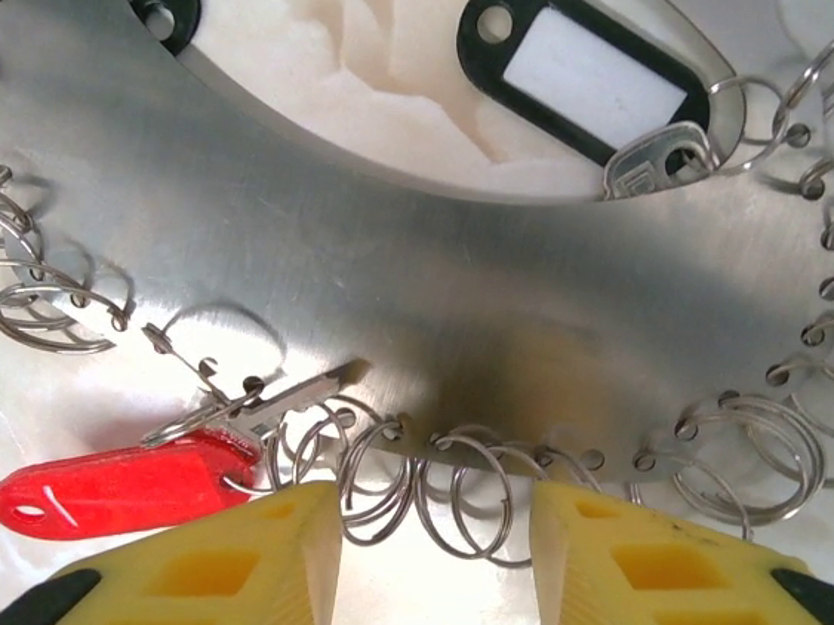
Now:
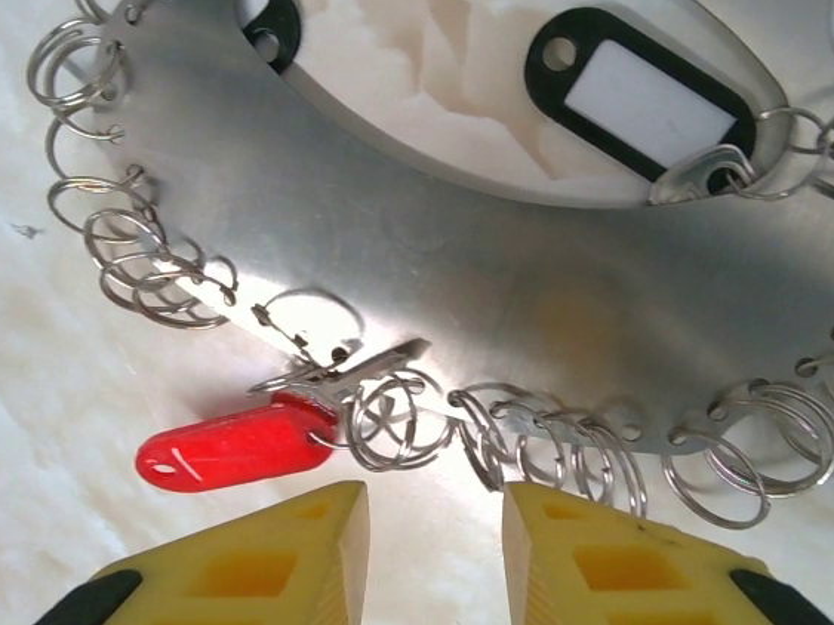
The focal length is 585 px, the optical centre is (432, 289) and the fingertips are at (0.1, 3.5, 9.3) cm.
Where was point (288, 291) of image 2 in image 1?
[191, 308]
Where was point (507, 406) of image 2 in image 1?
[451, 436]
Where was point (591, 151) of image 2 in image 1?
[535, 132]
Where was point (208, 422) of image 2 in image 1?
[95, 456]
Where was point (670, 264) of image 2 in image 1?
[628, 263]
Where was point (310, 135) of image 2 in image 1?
[213, 126]
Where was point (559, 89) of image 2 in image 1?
[496, 63]
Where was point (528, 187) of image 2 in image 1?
[467, 180]
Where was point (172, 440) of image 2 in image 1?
[45, 476]
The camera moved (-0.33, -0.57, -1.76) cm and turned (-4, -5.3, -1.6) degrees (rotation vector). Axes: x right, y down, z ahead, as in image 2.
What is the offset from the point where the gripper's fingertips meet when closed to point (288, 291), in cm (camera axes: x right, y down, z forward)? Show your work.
Same point in image 1: (191, 308)
Lens distortion: small
With the camera's turn undone = (191, 308) rotated by (4, 5.3, 1.6) degrees = (252, 261)
Shift in x = 252 - 288 = -36 px
Pixels from centre = 252 - 432 = -180 px
Depth = (focal length * move right - pixels from centre * move ahead) / shift = (585 * (-0.33) - (-180) * (-1.76)) / (-36) = (-193.05 - 316.8) / (-36) = -509.85 / (-36) = 14.2 cm
Right of the camera = (x - centre x) * depth / focal length = (288 - 432) * 14.2 / 585 = -3.5 cm
Down from the camera = (y - centre y) * depth / focal length = (291 - 289) * 14.2 / 585 = 0.0 cm
Offset = (right, down, depth) - fingertips = (-3.5, 0.0, 14.2) - (0.1, 3.5, 9.3) = (-3.6, -3.5, 4.9) cm
If I closed now, would that point be between the fingertips? no
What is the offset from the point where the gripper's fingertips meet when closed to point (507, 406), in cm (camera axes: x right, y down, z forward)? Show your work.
Same point in image 1: (451, 436)
Lens distortion: small
With the camera's turn undone = (451, 436) rotated by (4, 5.3, 1.6) degrees = (501, 395)
Shift in y = 395 - 406 = -11 px
Pixels from centre = 395 - 289 = 106 px
Depth = (focal length * move down - pixels from centre * move ahead) / shift = (585 * (-0.57) - 106 * (-1.76)) / (-11) = (-333.45 - (-186.56)) / (-11) = -146.89 / (-11) = 13.4 cm
Right of the camera = (x - centre x) * depth / focal length = (507 - 432) * 13.4 / 585 = 1.7 cm
Down from the camera = (y - centre y) * depth / focal length = (406 - 289) * 13.4 / 585 = 2.7 cm
Offset = (right, down, depth) - fingertips = (1.7, 2.7, 13.4) - (0.1, 3.5, 9.3) = (1.6, -0.8, 4.1) cm
If I closed now, would that point be between the fingertips? no
